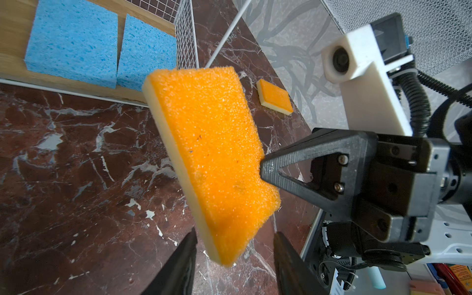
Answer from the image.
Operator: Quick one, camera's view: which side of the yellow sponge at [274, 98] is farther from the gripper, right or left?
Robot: right
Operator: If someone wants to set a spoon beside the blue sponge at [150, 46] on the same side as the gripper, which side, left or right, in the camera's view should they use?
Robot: right
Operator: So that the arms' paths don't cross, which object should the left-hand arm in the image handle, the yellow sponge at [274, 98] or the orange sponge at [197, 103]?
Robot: the orange sponge
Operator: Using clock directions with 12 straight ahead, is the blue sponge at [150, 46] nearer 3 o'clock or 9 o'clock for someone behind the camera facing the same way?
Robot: 9 o'clock
